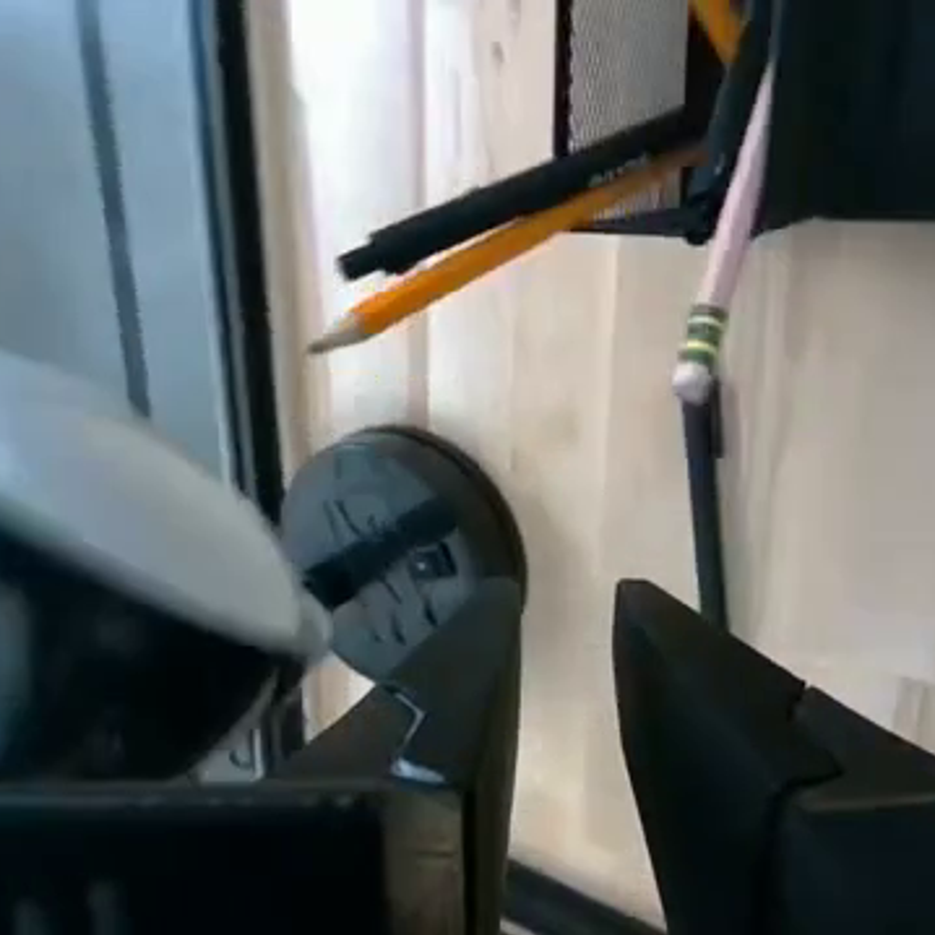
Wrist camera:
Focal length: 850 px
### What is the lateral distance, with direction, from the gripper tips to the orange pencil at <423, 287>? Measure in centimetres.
Left 2.9 cm.

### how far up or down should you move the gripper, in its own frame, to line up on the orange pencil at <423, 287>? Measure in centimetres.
Up 3.1 cm.

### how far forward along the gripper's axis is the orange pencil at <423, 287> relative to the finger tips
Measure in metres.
0.094 m.

